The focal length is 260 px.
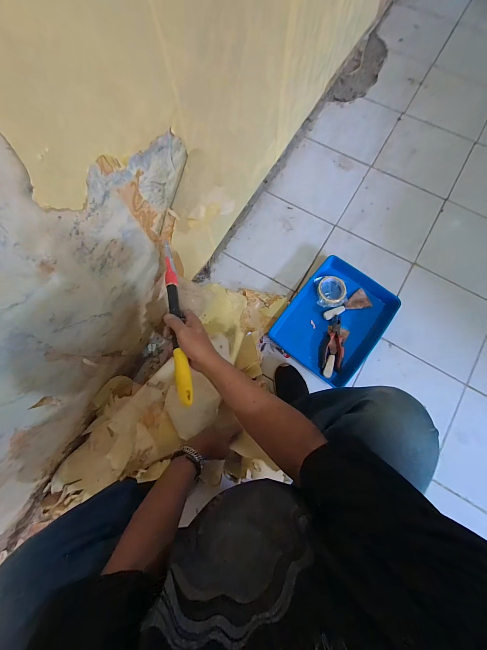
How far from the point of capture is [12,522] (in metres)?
0.690

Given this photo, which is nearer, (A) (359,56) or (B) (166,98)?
(B) (166,98)

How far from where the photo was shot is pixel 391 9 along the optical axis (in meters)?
1.292

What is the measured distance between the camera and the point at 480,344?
860 mm

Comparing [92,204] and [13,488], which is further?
[13,488]

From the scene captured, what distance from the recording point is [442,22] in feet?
4.176

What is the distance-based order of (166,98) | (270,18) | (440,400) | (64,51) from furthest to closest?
(440,400) → (270,18) → (166,98) → (64,51)

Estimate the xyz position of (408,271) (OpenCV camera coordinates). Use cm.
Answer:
(58.3, -18.9, 92.8)

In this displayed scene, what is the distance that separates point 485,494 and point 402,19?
2047 mm

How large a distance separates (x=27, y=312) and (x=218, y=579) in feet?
1.398

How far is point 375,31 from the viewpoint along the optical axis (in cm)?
125.0

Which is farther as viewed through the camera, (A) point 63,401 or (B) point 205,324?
(B) point 205,324

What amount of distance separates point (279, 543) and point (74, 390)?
1.861 ft

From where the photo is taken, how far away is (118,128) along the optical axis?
364 mm

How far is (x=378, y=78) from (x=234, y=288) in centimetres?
118.7

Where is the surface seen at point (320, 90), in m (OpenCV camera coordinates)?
(0.315, -0.960, 1.078)

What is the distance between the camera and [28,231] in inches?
13.00

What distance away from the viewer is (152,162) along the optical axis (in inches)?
17.90

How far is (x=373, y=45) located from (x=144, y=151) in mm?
1492

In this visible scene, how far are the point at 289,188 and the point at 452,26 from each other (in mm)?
1256

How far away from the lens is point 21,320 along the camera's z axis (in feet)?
1.276

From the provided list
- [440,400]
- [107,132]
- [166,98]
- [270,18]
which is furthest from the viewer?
[440,400]

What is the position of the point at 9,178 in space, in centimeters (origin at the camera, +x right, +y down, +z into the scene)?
(-25.3, -15.8, 28.3)
